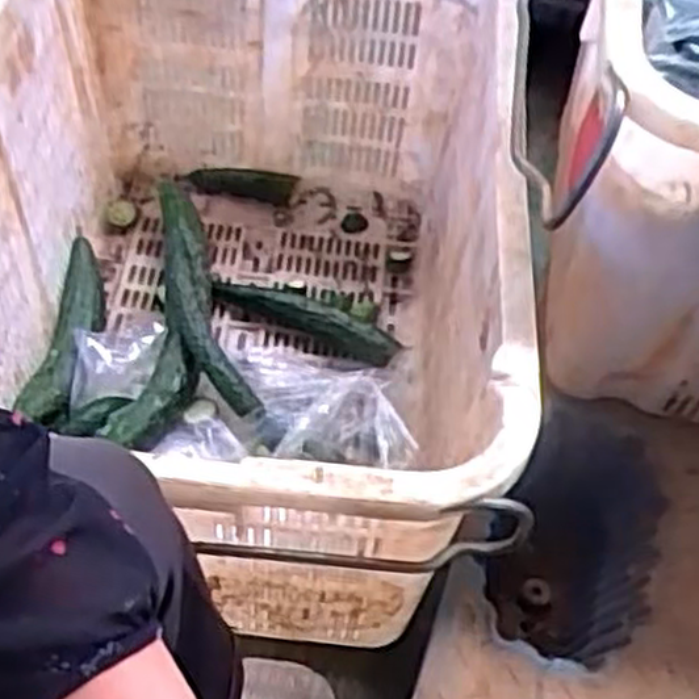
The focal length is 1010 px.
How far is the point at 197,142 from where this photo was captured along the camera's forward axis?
120.9cm

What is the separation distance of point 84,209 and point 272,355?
28.7cm

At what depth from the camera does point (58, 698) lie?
1.241 ft

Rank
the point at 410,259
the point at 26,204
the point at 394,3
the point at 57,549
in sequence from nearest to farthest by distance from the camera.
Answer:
the point at 57,549
the point at 26,204
the point at 394,3
the point at 410,259

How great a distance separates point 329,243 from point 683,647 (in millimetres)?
599

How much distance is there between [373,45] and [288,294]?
0.286 meters

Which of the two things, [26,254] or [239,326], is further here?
[239,326]

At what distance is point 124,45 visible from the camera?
1.099m

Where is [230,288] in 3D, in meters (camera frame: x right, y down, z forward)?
(-0.130, -0.067, 1.107)

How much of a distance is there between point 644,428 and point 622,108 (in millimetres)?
358

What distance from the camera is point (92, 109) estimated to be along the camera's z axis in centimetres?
109.7

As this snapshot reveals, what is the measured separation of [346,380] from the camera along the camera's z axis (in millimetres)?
1010

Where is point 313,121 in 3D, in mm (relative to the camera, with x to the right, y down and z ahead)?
(-42, -264, 1175)

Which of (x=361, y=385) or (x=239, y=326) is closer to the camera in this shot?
(x=361, y=385)

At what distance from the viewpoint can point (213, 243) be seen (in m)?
1.169

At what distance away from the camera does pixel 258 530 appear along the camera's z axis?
0.688 meters

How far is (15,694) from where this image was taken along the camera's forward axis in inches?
14.82

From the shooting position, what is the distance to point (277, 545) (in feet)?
2.274

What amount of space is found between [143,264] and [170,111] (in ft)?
0.629

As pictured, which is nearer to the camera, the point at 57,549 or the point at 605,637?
the point at 57,549

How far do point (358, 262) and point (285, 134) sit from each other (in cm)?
17.3

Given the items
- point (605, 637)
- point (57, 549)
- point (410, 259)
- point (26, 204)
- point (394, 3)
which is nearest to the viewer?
point (57, 549)

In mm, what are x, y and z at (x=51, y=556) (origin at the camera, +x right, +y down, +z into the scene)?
(-115, 80, 387)
